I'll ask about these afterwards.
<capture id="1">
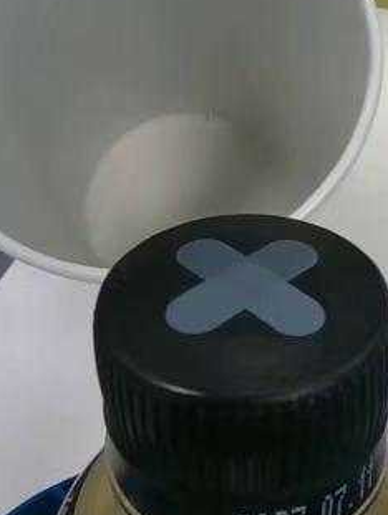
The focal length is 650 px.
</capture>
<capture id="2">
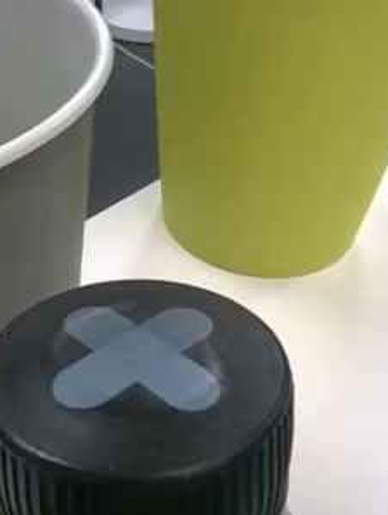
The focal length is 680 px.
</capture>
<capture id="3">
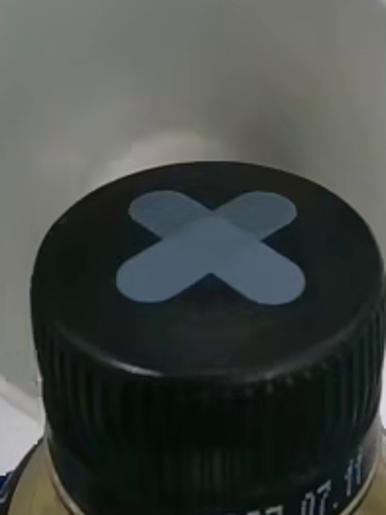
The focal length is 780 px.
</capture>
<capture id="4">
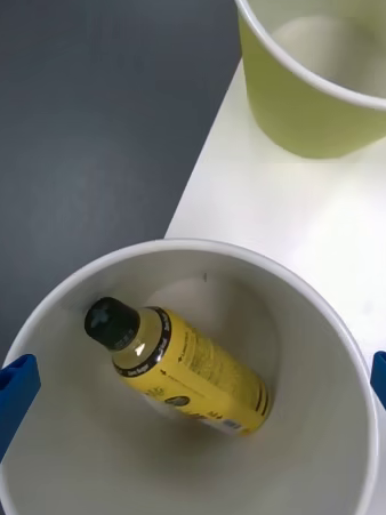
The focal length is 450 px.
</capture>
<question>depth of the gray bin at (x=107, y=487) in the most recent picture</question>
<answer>31.8 cm</answer>
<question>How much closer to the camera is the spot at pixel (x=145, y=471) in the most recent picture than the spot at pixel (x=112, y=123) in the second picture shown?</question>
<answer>179.9 cm</answer>
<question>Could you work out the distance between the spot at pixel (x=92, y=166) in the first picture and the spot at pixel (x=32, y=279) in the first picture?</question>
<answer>9.5 cm</answer>
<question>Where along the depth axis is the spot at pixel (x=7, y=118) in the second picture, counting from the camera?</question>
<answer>34.8 cm</answer>
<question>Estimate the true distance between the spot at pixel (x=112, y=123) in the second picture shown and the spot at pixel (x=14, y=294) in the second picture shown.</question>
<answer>197.5 cm</answer>
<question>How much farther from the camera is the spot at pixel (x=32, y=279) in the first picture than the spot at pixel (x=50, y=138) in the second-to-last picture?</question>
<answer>9.9 cm</answer>
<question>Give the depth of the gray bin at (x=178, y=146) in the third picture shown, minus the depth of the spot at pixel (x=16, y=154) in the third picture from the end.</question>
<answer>31.6 cm</answer>
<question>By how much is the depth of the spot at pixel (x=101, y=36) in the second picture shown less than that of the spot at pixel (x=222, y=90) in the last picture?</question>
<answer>21.6 cm</answer>
